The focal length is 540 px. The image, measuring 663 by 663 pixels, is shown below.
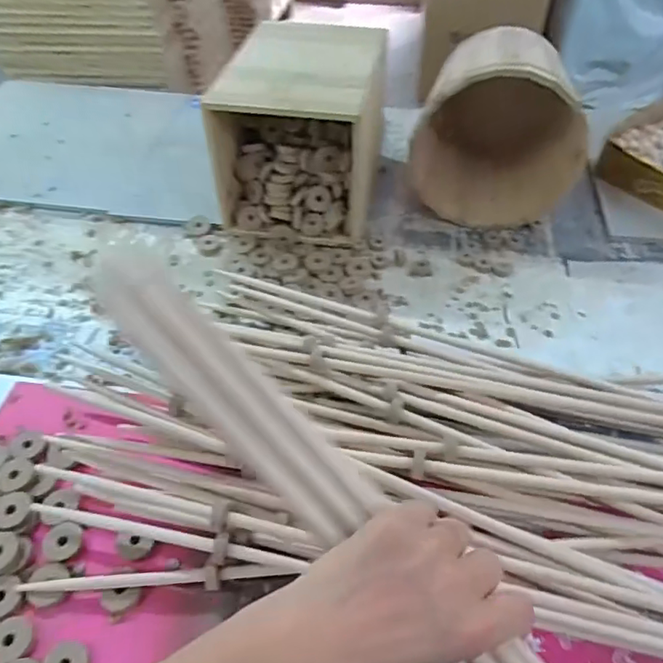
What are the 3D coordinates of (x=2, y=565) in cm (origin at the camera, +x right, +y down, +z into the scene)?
(-29.0, 20.6, 48.0)

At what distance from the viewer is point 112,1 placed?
110.1 centimetres

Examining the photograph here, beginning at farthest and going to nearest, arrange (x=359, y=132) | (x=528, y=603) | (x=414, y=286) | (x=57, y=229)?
(x=57, y=229) → (x=414, y=286) → (x=359, y=132) → (x=528, y=603)

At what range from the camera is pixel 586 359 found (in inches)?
25.36

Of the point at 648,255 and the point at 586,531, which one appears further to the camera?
the point at 648,255

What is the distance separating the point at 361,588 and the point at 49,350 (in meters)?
0.550

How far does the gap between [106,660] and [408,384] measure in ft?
1.156

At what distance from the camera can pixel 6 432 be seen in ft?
1.895

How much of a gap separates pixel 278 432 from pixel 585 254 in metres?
0.617

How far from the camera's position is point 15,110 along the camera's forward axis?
1016 mm

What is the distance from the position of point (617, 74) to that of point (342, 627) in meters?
2.372

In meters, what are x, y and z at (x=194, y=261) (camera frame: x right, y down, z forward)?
(-0.196, -0.100, 0.777)

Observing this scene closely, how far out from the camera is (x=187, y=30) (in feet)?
4.209

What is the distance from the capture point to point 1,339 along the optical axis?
67.1cm

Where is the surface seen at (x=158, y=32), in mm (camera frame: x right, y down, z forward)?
(-368, -634, 1154)

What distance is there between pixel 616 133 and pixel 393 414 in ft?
2.244

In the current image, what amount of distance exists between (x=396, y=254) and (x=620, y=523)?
0.426m

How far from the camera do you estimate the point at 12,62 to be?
114.0cm

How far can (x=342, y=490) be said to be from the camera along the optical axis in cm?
31.0

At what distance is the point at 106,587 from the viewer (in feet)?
1.535

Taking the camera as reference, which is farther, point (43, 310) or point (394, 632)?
point (43, 310)

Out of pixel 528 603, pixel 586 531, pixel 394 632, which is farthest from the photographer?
pixel 586 531
